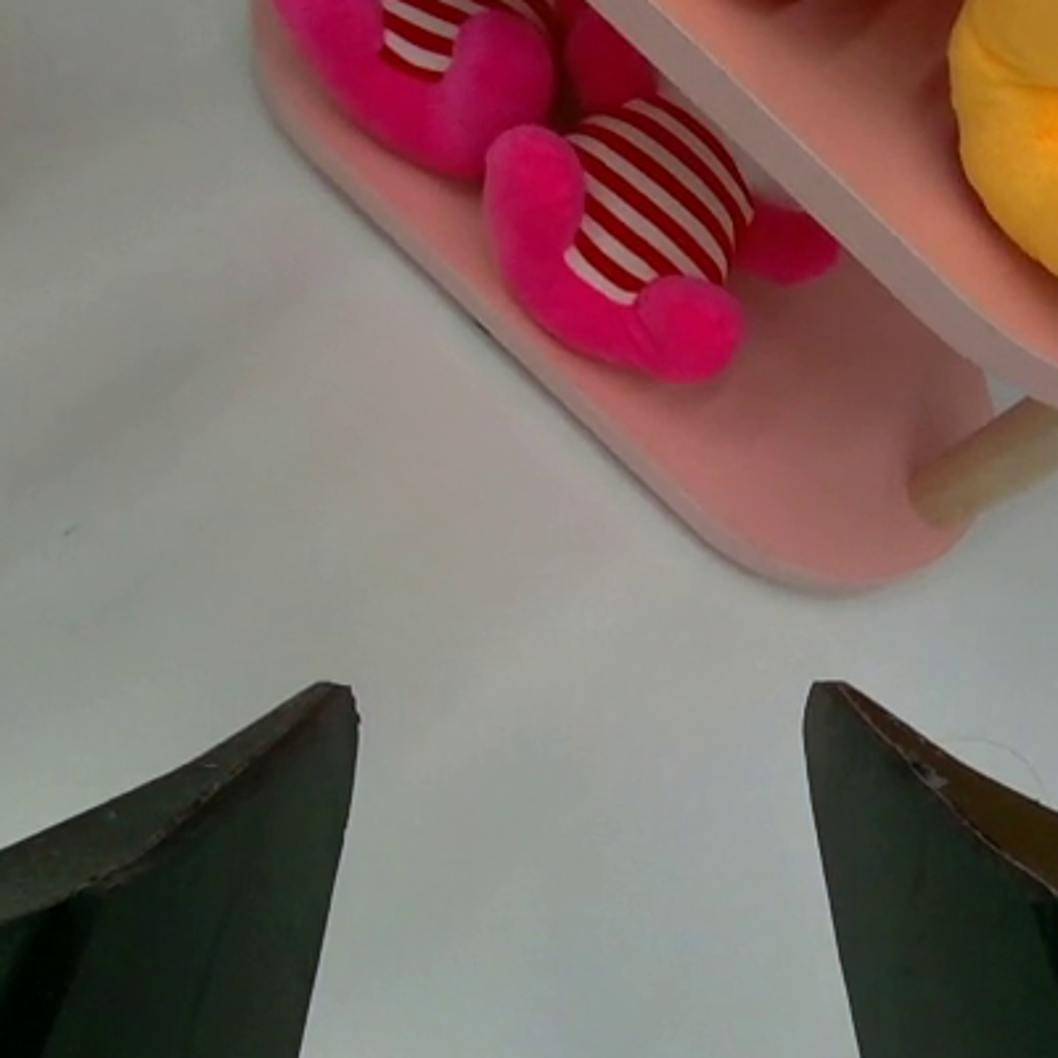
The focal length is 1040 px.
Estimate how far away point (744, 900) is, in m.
0.39
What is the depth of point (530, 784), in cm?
38.1
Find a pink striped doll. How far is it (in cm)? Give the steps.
Location: (625, 220)
Opposite edges: (526, 128), (742, 335)
Apparent size = √((742 − 526)² + (335 − 128)²) = 299 px
True size ≈ 10.2 cm
Depth = focal length × true size / apparent size = 1040 × 10.2 / 299 = 35.5 cm
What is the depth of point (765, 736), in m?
0.42
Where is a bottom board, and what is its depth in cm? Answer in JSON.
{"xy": [784, 458], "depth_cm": 43.2}
